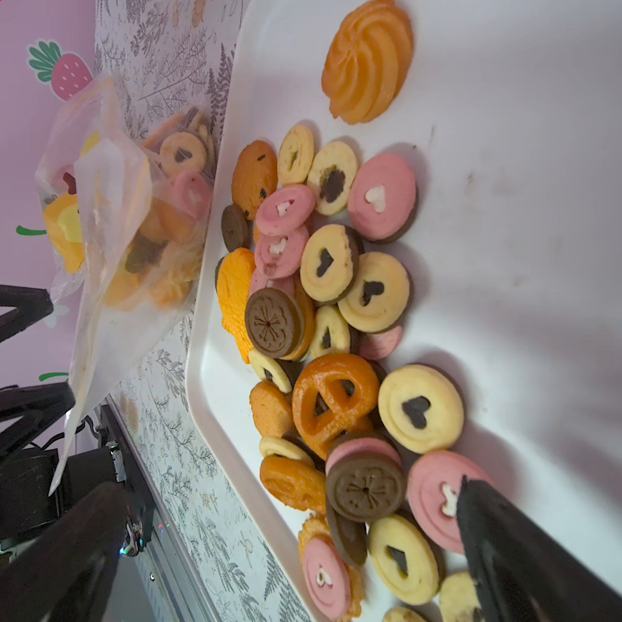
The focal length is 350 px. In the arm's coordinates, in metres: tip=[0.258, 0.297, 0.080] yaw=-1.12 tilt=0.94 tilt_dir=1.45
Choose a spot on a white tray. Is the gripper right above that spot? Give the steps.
White tray: at (596, 248)
Where the gripper would land: (406, 450)
Gap right in the picture ≈ 0.052 m
Gap up in the picture ≈ 0.067 m
Picture right, in the arm's axes = (cos(yaw), sin(yaw)) = (cos(-1.12), sin(-1.12)) = (0.436, -0.900)
Picture up, in the arm's axes = (-sin(yaw), cos(yaw)) = (0.900, 0.436)
Move = gap right · picture right + gap up · picture up = 0.052 · (0.436, -0.900) + 0.067 · (0.900, 0.436) = (0.083, -0.018) m
Target = tip + move = (0.258, 0.297) + (0.083, -0.018) = (0.341, 0.279) m
Distance to move = √(0.083² + (-0.018)²) = 0.085 m
Lined up (within 0.02 m)? 0.085 ≥ 0.02, so no
